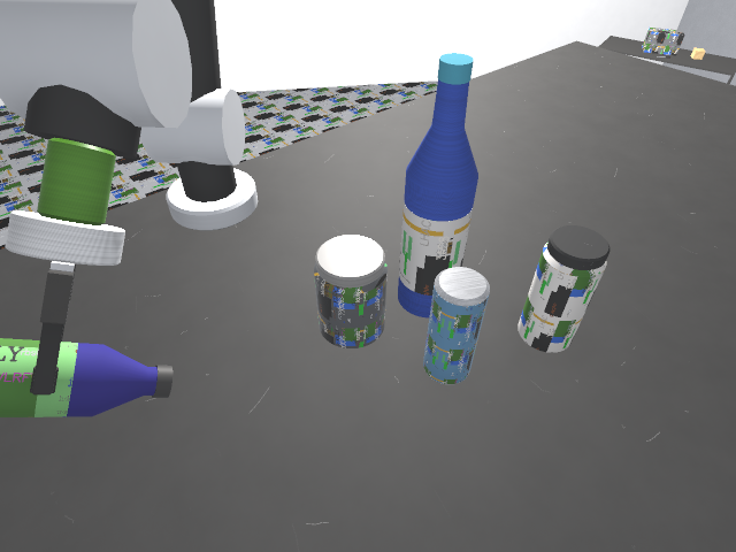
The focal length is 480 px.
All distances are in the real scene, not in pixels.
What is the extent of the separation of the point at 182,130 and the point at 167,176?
201.7cm

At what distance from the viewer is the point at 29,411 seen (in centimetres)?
38.1

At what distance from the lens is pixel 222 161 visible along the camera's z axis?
2.222ft

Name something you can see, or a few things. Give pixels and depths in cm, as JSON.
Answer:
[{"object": "jar", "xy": [351, 290], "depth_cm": 50.1}, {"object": "bottle", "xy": [438, 191], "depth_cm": 48.0}, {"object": "can", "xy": [454, 323], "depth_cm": 46.1}]

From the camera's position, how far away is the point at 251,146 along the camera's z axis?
2.709 meters

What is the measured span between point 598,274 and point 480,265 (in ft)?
0.697

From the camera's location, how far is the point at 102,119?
36.5cm

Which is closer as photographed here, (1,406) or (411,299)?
(1,406)

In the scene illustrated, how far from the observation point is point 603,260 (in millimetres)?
472

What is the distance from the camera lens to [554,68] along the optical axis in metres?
1.245

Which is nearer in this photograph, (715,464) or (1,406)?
(1,406)

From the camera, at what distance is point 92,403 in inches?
15.69

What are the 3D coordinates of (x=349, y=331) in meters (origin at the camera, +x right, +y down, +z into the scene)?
(-0.021, 0.063, 0.541)

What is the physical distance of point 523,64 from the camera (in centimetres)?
126.2

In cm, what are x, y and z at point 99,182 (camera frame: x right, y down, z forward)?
(-21.6, -7.5, 38.7)

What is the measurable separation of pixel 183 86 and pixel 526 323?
0.433 meters

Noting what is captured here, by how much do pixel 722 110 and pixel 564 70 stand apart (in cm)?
36.7
